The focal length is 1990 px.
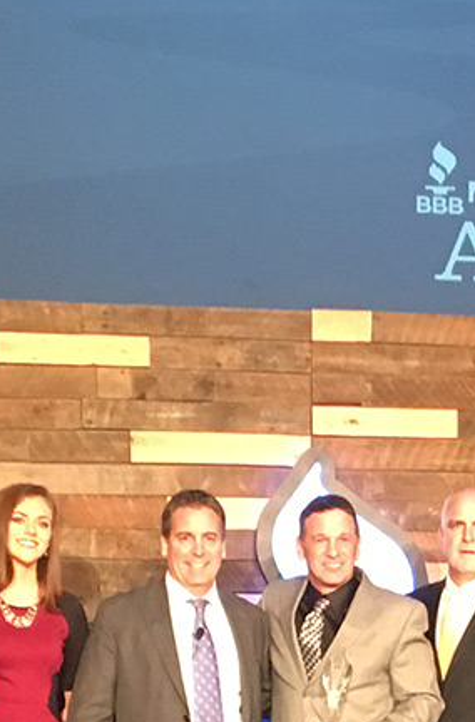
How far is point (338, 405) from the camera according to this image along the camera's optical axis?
549cm

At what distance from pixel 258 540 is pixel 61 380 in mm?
683

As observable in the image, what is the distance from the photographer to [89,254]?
6007 mm

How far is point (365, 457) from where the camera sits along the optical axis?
5475 millimetres

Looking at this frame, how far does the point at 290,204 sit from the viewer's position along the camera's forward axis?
240 inches

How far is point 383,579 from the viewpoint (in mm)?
5399

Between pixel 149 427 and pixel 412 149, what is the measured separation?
53.7 inches

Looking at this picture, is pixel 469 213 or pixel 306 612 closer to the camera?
pixel 306 612

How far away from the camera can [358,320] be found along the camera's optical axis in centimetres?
552

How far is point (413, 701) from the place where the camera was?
4.86 metres

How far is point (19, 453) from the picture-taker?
532cm

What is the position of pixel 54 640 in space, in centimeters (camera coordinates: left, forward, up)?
(44, 480, -68)

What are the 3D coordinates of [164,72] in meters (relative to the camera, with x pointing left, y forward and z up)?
(0.22, 6.10, 0.88)

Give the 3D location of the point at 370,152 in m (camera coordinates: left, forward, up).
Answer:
(-0.41, 6.13, 0.64)

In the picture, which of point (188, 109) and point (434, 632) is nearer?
point (434, 632)

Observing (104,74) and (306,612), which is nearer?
(306,612)

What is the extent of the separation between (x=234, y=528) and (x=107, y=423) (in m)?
0.45

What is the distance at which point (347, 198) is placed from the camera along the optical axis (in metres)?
6.12

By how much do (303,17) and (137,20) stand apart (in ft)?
1.68

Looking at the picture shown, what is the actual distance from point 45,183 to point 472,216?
1.31 meters

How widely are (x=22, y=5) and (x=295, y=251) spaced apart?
1.10 metres
